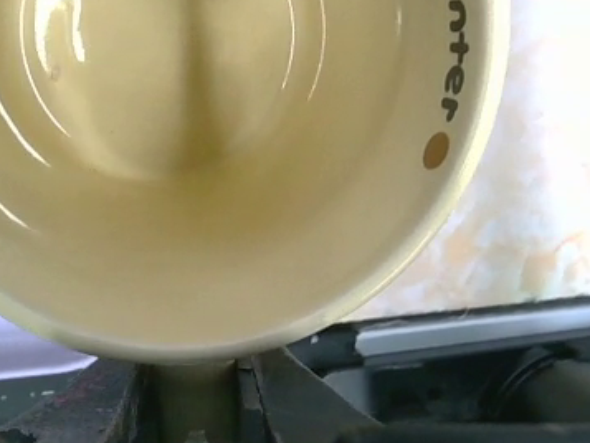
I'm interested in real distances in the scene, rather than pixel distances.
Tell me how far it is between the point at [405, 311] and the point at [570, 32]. Estimated: 12.4 centimeters.
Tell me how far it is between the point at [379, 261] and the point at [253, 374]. Estimated: 2.8 centimeters.
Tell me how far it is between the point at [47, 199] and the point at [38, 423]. Estimated: 5.5 centimeters.
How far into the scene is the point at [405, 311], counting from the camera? Approximately 25.7 centimeters.
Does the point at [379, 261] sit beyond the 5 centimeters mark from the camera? yes
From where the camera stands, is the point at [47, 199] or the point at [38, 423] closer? Pretty sure it's the point at [38, 423].
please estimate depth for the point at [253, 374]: It's 10.7 centimeters away.
